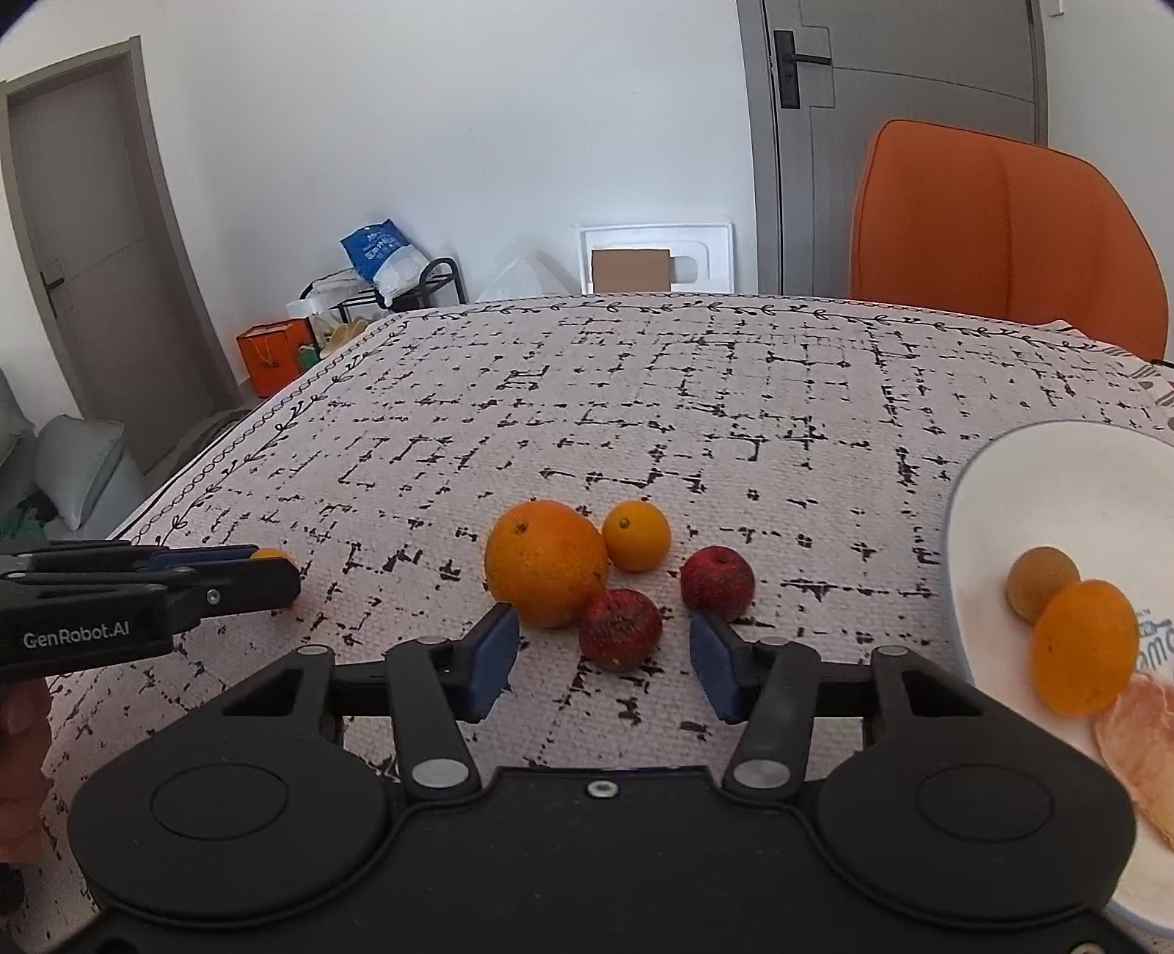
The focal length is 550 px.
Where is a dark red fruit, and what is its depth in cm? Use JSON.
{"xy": [621, 628], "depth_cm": 15.5}
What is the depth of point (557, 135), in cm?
140.1
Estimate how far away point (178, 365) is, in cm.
200.4
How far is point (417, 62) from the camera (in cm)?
131.3
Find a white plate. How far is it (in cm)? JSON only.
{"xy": [1065, 485], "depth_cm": 15.8}
